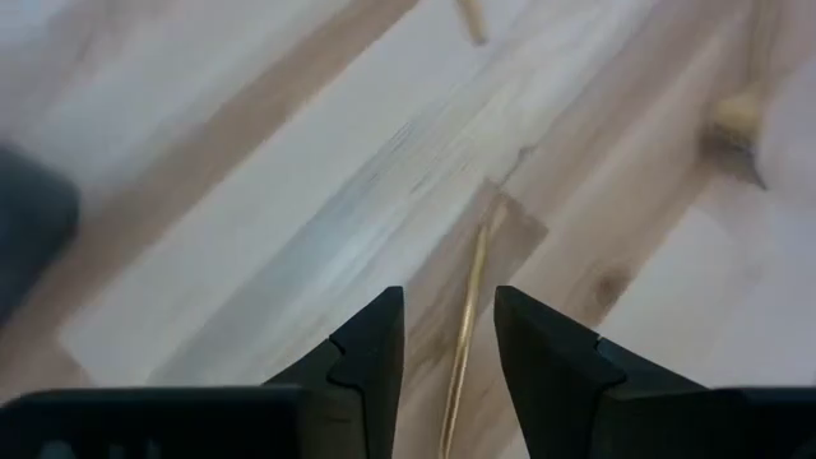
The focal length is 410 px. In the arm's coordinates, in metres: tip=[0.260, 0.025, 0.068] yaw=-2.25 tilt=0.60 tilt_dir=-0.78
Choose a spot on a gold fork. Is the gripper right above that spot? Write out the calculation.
Gold fork: pixel (468, 298)
Where the gripper would land: (424, 320)
Error right in the image ~ 0.020 m
Error up in the image ~ 0.010 m
Image right, in the arm's axes = (cos(yaw), sin(yaw)) = (cos(-2.25), sin(-2.25)) = (-0.628, -0.778)
Image up, in the arm's axes = (-sin(yaw), cos(yaw)) = (0.778, -0.628)
Move = error right * image right + error up * image up = 0.020 * (-0.628, -0.778) + 0.010 * (0.778, -0.628) = (-0.005, -0.022) m
Target = tip + move = (0.260, 0.025) + (-0.005, -0.022) = (0.255, 0.003) m
Distance to move = sqrt((-0.005)**2 + (-0.022)**2) = 0.023 m
Lined up (within 0.02 m)? 0.023 >= 0.02, so no
